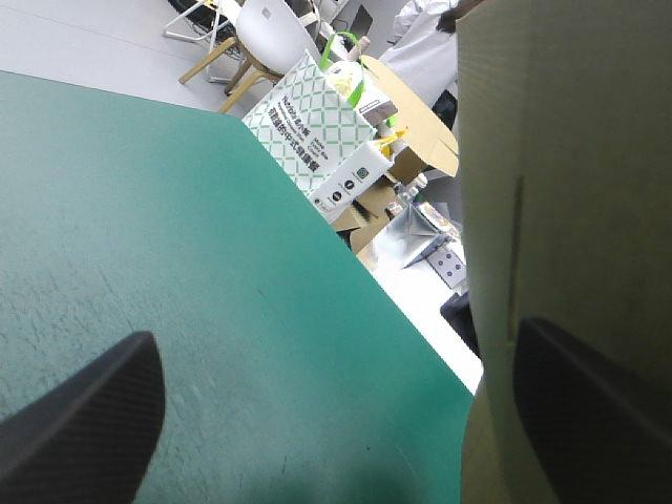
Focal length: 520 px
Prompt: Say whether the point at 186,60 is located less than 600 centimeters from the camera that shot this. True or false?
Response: true

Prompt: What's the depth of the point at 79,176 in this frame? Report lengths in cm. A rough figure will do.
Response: about 56 centimeters

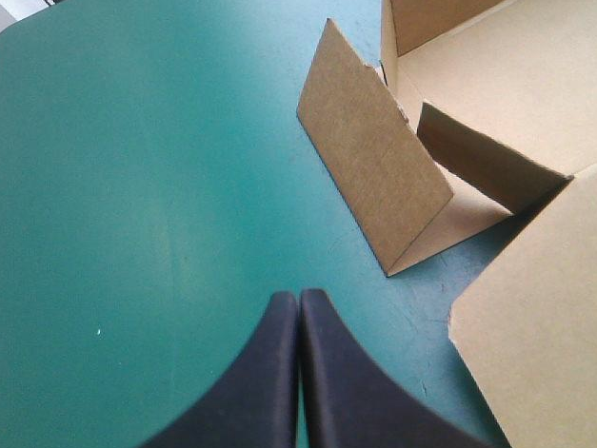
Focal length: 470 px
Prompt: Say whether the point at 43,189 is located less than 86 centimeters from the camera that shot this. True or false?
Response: true

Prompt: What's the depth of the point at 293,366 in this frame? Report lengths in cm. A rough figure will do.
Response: about 9 centimeters

